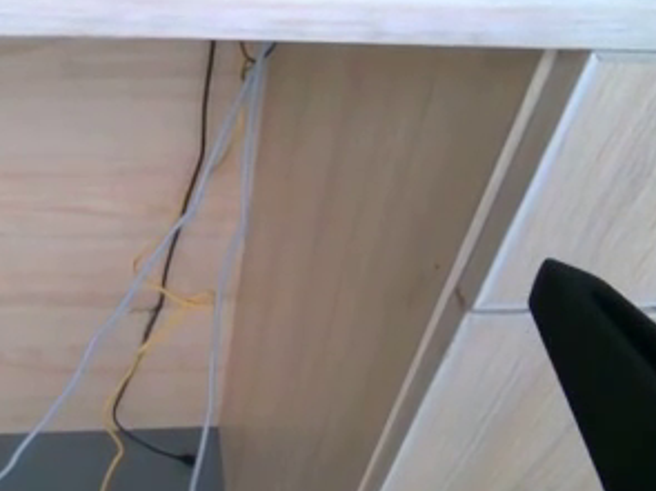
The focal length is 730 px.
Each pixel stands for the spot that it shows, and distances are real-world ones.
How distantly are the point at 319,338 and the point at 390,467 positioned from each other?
162 mm

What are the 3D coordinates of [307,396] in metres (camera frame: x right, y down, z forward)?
(-0.017, 0.127, 0.604)

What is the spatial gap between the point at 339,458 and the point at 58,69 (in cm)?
46.8

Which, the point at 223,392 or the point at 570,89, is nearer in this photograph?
the point at 570,89

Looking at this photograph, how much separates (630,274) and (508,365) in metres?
0.071

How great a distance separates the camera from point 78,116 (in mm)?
745

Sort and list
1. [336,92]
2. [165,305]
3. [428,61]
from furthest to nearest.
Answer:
[165,305] > [336,92] > [428,61]

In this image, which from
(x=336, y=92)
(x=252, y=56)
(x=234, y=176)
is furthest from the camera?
(x=234, y=176)

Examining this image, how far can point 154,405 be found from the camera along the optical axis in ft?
3.497

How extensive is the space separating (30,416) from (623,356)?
1084mm

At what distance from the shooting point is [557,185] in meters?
0.323

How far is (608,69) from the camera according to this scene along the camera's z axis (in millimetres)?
285

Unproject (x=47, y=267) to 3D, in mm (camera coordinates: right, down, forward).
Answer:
(-347, 28, 863)

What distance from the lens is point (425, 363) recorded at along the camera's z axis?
0.386 m

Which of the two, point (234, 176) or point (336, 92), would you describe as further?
point (234, 176)

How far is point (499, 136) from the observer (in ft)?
1.043

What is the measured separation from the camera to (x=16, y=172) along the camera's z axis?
77.1 centimetres

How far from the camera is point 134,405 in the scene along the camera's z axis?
1059 mm

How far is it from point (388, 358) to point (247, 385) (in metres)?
0.456

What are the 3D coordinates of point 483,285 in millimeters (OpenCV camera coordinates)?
(69, 20, 348)

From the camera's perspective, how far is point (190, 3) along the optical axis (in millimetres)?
228

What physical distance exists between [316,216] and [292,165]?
8.3 cm

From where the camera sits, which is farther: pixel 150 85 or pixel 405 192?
pixel 150 85
